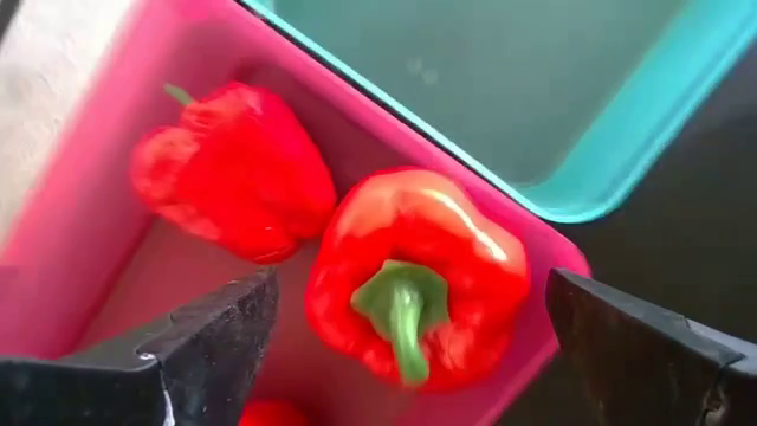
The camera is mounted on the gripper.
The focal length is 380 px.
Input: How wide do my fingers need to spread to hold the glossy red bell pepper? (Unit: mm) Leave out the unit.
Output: 60
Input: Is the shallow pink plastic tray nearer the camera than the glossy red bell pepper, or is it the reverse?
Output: glossy red bell pepper
